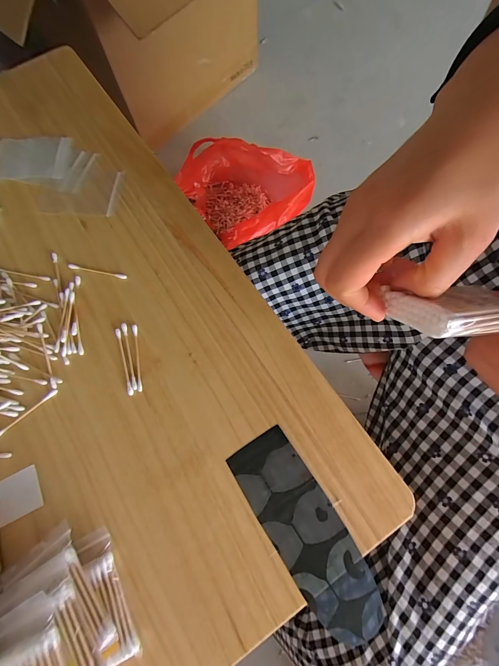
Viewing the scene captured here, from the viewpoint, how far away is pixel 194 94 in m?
1.284

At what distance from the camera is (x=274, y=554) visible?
254mm

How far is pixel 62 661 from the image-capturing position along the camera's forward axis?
0.188 metres

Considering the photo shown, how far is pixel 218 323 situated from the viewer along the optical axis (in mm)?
319

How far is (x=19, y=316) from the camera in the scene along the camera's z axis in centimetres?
31.6

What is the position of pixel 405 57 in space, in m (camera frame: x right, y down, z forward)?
(0.683, -1.208, 1.292)

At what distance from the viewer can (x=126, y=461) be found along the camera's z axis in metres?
0.278

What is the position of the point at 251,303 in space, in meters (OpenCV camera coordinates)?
(0.002, -0.032, 0.323)

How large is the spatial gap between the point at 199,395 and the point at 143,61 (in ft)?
4.174

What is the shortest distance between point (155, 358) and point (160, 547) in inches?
6.59

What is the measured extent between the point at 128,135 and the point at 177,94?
1106 millimetres

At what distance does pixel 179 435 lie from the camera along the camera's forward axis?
28.3cm

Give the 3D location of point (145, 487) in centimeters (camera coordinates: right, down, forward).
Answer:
(-9.5, 14.1, 27.0)

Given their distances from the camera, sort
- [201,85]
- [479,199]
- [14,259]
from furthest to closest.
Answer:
[201,85], [14,259], [479,199]

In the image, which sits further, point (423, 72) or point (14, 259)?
point (423, 72)

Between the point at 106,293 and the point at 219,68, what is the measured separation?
136.4 centimetres

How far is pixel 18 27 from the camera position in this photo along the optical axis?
2.333ft

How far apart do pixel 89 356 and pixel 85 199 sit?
8.26 inches

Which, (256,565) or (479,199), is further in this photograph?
(256,565)

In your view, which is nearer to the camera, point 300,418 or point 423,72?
point 300,418

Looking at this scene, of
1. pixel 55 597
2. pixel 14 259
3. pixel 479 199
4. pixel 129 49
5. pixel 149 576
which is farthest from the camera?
pixel 129 49

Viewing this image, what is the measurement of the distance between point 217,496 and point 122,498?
0.086 m

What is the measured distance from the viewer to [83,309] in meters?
0.327
